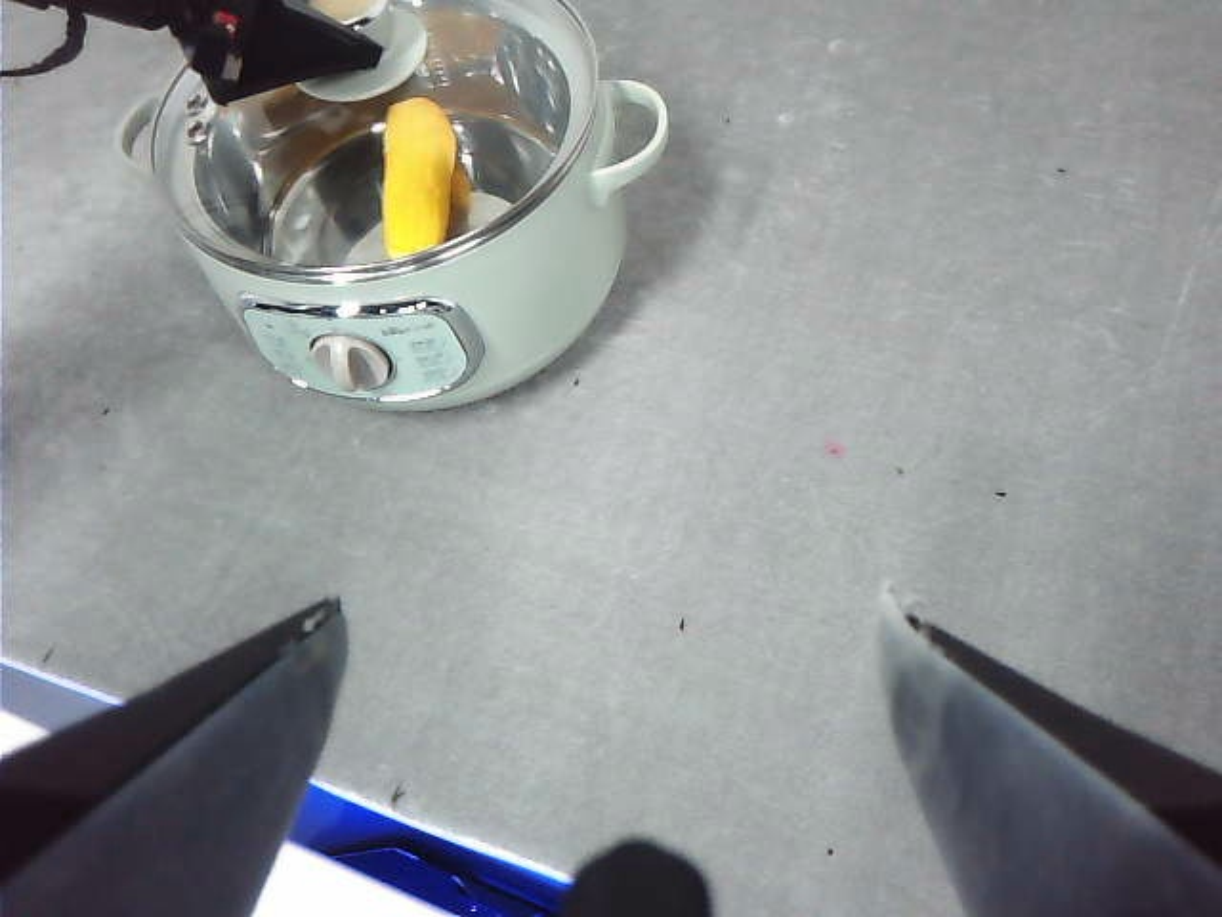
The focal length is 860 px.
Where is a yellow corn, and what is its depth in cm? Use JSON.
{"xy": [422, 176], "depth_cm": 49.8}
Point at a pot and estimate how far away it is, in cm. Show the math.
Position in the image: (556, 268)
Opposite edges: (226, 306), (598, 65)
Apparent size = √((598 − 226)² + (306 − 65)²) = 443 px
Real size ≈ 22.3 cm
Depth = focal length × real size / apparent size = 860 × 22.3 / 443 = 43.3 cm
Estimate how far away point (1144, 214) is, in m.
0.542
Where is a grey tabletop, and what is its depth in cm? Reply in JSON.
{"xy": [917, 344], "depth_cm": 51.1}
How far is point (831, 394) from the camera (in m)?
0.500
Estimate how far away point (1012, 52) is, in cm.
62.0
